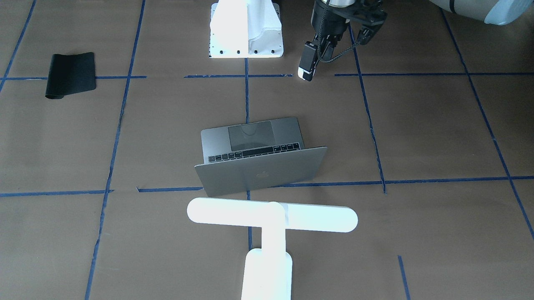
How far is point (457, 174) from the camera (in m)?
0.882
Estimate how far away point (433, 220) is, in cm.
81.6
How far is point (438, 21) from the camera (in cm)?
114.6
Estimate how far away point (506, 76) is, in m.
1.060
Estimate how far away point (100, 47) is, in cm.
101.8
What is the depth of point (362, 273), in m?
0.752
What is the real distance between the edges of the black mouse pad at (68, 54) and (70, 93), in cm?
16.2
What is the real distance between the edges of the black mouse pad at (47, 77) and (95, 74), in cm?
14.6
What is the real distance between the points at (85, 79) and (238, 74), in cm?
51.4
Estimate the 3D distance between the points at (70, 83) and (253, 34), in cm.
63.5
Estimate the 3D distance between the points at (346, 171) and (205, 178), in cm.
42.5
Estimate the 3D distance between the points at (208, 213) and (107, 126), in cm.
61.8
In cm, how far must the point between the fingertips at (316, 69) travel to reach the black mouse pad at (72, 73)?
82.8
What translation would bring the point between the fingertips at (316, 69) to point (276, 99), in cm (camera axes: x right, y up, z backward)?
-8.5, -1.7, -29.0
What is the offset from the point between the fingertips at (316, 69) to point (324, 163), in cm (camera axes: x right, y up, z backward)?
5.9, -22.9, -20.3
